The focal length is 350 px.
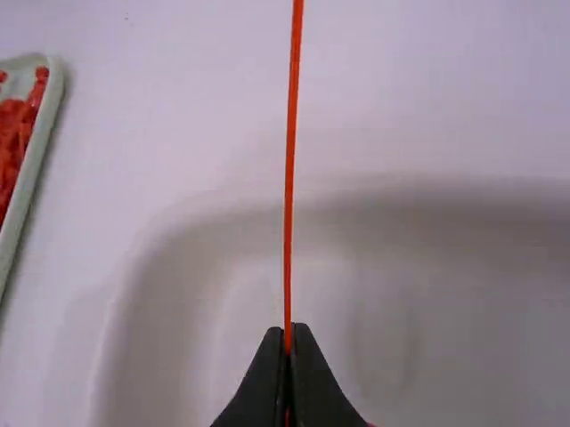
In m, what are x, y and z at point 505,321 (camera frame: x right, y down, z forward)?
(0.075, 0.036, 0.118)

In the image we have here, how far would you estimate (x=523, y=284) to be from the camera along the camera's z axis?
4.65 inches

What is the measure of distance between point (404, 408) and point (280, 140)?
128 millimetres

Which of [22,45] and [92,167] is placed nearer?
[92,167]

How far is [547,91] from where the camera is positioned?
0.136 meters

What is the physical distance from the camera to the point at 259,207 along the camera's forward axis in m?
0.129

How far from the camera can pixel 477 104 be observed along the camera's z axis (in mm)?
144

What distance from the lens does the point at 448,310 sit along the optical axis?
0.126 m

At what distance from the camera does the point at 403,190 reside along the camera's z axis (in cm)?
11.0

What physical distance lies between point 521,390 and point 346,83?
0.470 feet

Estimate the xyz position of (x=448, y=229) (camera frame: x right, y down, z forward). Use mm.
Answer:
(55, 4, 119)

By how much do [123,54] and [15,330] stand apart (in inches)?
7.61

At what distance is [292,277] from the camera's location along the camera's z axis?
151 millimetres

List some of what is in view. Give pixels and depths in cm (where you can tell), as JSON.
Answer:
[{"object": "bowl", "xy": [445, 294], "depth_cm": 12.7}, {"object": "tie", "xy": [290, 178]}]

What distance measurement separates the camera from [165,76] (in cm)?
22.1

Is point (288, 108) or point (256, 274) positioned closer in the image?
point (256, 274)

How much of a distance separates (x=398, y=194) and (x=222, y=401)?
0.113m

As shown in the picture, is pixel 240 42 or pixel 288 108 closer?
pixel 288 108
